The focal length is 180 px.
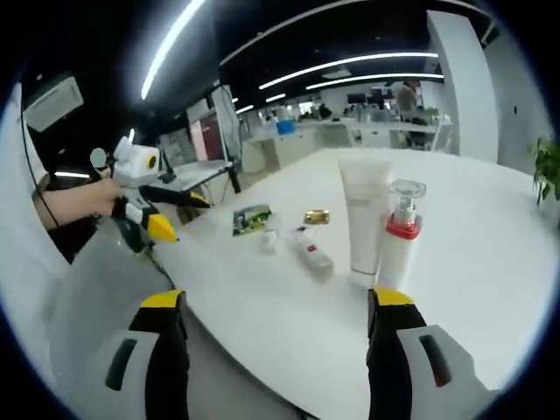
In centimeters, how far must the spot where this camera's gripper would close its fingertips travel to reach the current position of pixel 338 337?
14.0

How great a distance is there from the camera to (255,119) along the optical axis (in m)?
5.41

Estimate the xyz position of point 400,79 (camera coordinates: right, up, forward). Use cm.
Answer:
(349.2, 374.0, 334.3)

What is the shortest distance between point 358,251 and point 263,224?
1.008 feet

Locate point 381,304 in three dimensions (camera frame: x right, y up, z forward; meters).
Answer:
(0.053, -0.047, 0.074)

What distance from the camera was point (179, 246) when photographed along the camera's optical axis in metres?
0.49

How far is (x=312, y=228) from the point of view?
0.43 metres

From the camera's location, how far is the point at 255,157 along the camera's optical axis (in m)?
3.72

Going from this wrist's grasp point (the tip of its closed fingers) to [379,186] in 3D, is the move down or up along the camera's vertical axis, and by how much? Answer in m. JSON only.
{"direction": "up", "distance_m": 0.081}

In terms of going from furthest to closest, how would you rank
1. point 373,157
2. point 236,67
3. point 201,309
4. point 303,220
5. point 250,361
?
1. point 236,67
2. point 373,157
3. point 303,220
4. point 201,309
5. point 250,361

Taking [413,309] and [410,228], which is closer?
[413,309]

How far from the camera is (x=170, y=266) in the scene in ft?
1.35

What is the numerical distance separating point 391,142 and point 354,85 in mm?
3788

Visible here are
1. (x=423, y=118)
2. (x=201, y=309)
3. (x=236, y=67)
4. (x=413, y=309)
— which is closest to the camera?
(x=413, y=309)

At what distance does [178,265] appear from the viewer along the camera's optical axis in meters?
0.41

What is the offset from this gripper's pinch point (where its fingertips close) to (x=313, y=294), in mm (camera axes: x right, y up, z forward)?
(46, -74, 137)

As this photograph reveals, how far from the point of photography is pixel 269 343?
0.669 feet

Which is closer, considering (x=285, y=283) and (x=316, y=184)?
(x=285, y=283)

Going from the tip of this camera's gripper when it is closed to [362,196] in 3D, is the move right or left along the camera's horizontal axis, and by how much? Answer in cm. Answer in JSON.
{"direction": "right", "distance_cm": 8.4}

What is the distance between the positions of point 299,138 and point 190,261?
2642 mm

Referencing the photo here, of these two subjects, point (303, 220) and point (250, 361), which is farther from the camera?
point (303, 220)

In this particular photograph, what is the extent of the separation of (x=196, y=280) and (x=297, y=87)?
6166 mm

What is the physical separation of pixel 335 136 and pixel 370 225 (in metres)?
2.00

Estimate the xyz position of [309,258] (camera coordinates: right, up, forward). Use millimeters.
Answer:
(55, -81, 307)

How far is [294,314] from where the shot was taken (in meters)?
0.24

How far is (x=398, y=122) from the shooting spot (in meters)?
2.42

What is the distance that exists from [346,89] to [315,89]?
38.55 inches
